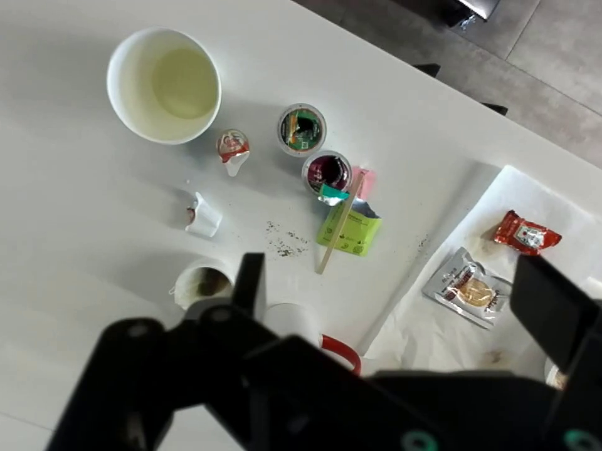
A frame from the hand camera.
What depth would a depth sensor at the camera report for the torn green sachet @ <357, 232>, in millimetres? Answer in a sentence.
That's 501mm.
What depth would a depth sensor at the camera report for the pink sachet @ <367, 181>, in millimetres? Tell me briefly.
Estimated at 496mm.
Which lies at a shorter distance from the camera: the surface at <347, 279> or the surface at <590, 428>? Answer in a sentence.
It's the surface at <590, 428>.
